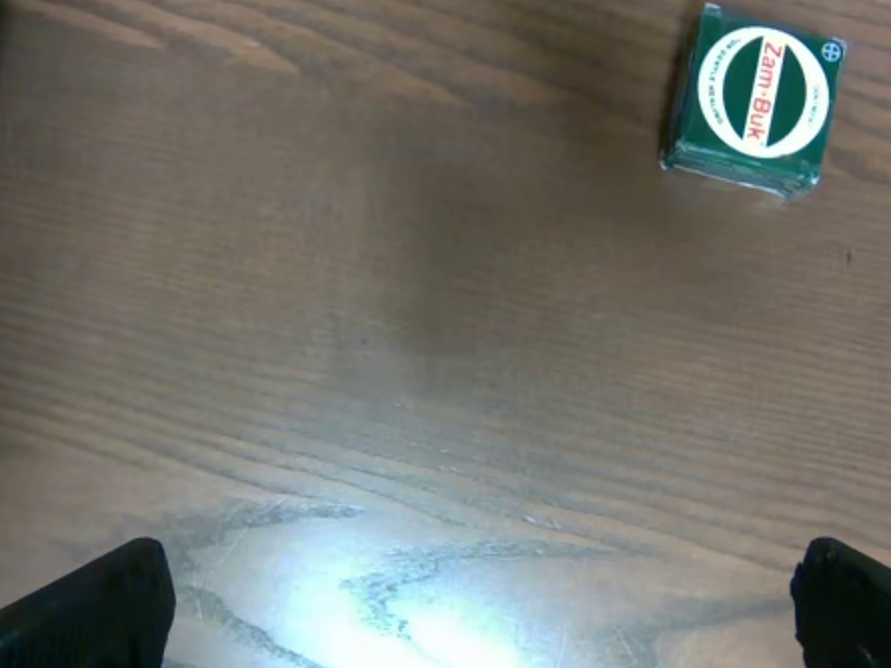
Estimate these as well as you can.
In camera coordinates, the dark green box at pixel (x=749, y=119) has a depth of 0.266 metres.
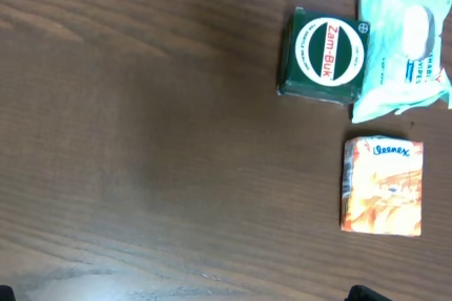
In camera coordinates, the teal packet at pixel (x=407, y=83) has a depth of 0.260 metres.
